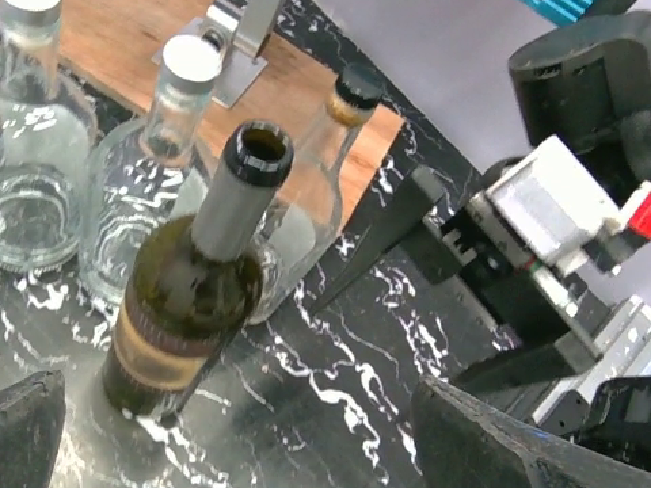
Is the label at column 160, row 358 inside 450 millimeters of the manipulator's finger tips? yes
Is the dark green wine bottle at column 193, row 293 inside 100 millimeters of the manipulator's finger tips? no
